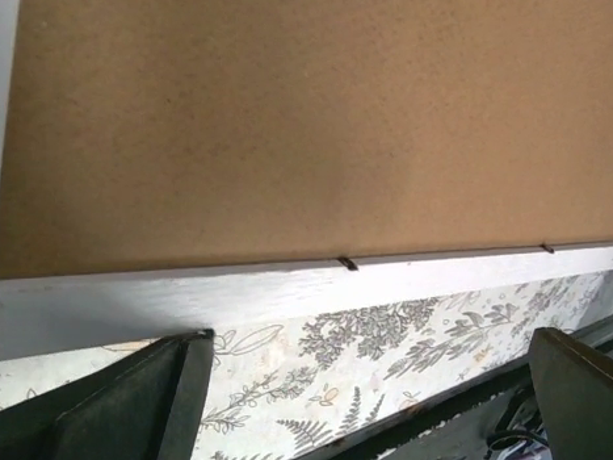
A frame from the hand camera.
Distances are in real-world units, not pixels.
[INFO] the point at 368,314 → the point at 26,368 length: 12.7 centimetres
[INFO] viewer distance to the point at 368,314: 23.3 centimetres
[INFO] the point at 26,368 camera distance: 15.1 centimetres
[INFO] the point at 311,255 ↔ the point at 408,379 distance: 15.7 centimetres
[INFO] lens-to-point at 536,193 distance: 21.9 centimetres
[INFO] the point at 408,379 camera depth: 29.0 centimetres
